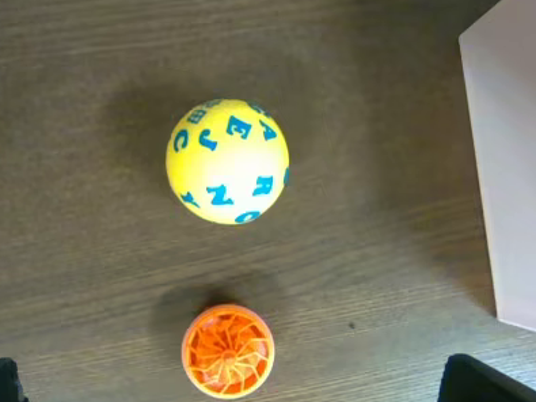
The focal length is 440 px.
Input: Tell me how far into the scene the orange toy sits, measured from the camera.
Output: It's roughly 240 mm from the lens.
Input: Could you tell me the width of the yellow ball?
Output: 62 mm or so.
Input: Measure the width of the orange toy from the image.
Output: Somewhere near 49 mm.
